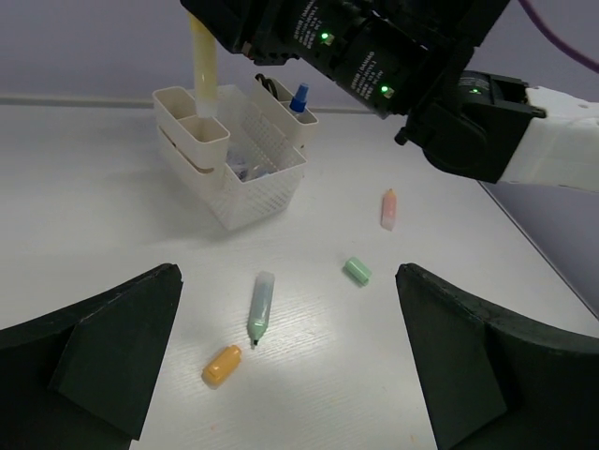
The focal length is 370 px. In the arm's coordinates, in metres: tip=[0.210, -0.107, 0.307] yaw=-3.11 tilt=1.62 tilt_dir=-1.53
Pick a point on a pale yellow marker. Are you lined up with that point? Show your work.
Pale yellow marker: at (204, 42)
Where the gripper would land if it went straight down: (204, 438)
Gap right in the image ≈ -0.074 m
Gap up in the image ≈ 0.254 m
Image right, in the arm's axes = (cos(yaw), sin(yaw)) = (cos(-3.11), sin(-3.11)) = (-1.000, -0.032)
Image up, in the arm's axes = (-sin(yaw), cos(yaw)) = (0.032, -1.000)
Move = gap right × image right + gap up × image up = -0.074 × (-1.000, -0.032) + 0.254 × (0.032, -1.000) = (0.082, -0.252) m
Goal = tip + move = (0.210, -0.107) + (0.082, -0.252) = (0.292, -0.359) m
Distance to move = √(0.082² + (-0.252)²) = 0.265 m
Lined up (within 0.02 m)? 0.265 ≥ 0.02, so no
